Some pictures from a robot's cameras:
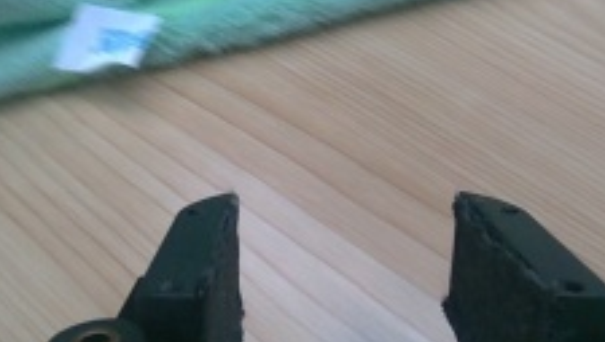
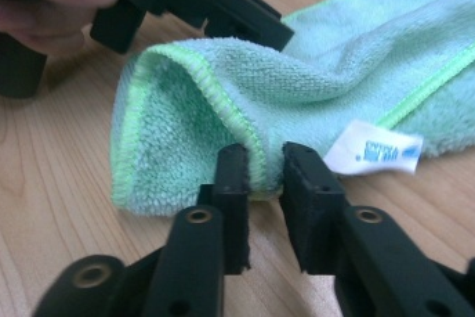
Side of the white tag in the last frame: right.
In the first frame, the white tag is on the left.
